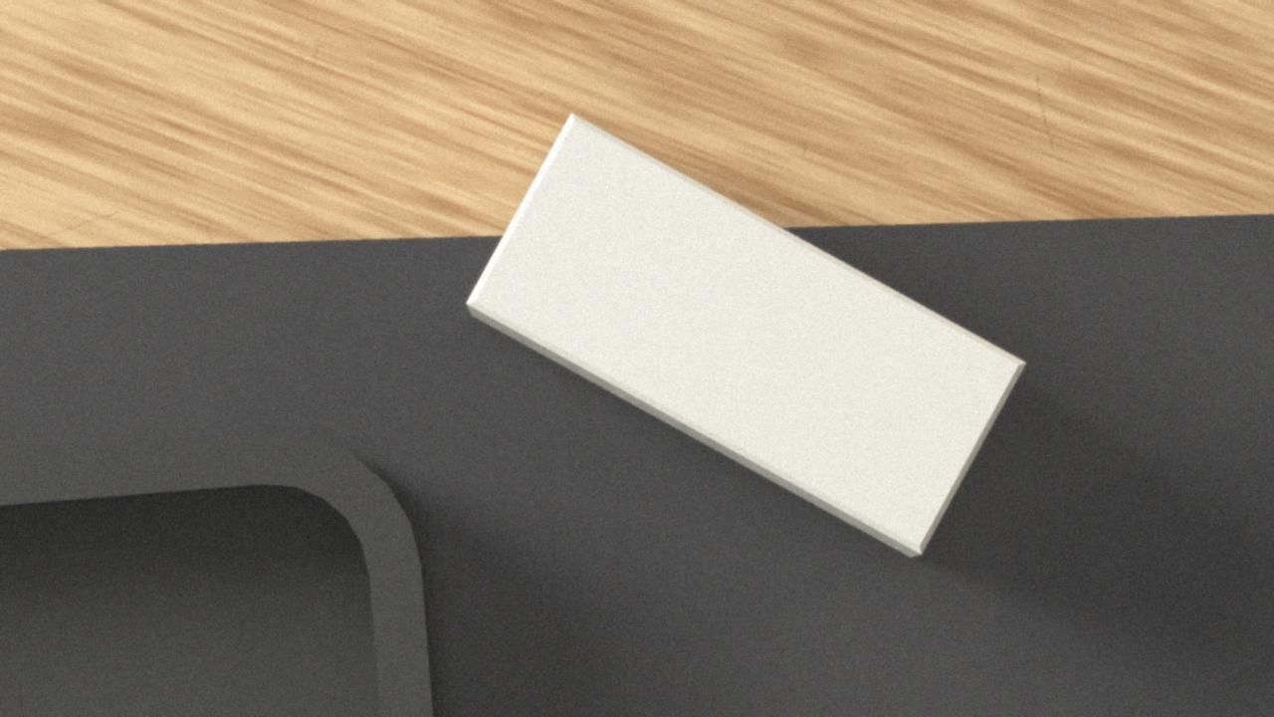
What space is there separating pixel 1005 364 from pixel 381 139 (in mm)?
96

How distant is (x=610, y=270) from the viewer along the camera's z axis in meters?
0.753

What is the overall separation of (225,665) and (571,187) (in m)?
0.084

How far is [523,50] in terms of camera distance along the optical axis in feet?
2.582

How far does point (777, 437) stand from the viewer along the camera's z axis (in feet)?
2.467

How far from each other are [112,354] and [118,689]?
0.046m

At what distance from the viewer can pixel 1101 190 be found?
786 millimetres

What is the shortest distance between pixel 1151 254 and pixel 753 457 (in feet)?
0.228

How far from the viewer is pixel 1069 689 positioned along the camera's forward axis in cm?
78.0

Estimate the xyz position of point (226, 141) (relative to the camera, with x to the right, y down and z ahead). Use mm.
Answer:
(-57, -30, 786)

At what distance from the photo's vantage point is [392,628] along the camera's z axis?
76.1 centimetres

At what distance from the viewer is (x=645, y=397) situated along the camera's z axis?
753 mm

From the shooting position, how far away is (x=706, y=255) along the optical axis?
75.3 cm

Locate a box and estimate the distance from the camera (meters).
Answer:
(744, 337), 0.753 meters

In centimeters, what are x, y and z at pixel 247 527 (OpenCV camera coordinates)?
(-5.4, 2.3, 77.8)
